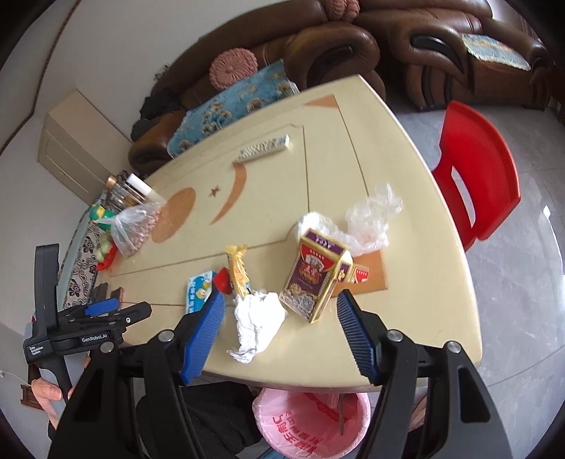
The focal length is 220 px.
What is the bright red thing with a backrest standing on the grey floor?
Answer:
a chair
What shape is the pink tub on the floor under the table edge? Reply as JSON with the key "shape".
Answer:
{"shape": "round"}
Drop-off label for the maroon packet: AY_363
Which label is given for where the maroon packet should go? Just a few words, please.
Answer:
AY_363
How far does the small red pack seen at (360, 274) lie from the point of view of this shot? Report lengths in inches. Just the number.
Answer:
9.2
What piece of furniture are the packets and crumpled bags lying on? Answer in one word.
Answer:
table
